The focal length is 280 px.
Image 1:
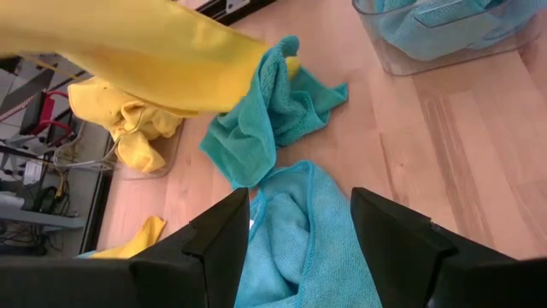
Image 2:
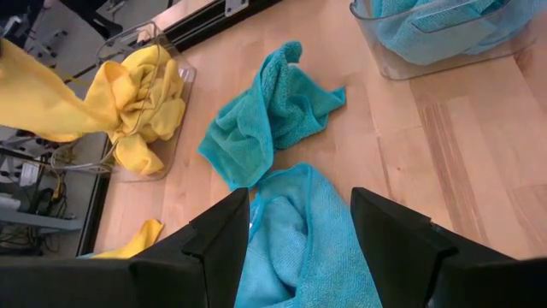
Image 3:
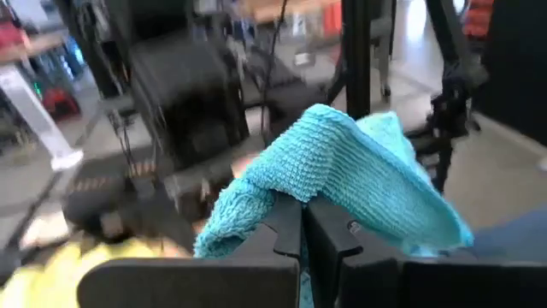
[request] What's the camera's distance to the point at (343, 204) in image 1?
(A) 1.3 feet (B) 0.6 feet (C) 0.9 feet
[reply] (C)
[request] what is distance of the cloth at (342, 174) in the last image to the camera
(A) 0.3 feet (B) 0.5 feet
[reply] (A)
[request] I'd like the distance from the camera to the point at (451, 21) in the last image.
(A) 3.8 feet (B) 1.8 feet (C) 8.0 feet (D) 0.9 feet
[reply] (B)
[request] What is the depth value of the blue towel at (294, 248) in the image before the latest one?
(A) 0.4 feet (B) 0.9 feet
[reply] (B)
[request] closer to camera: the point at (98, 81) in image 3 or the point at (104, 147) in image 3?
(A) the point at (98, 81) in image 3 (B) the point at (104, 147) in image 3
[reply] (A)
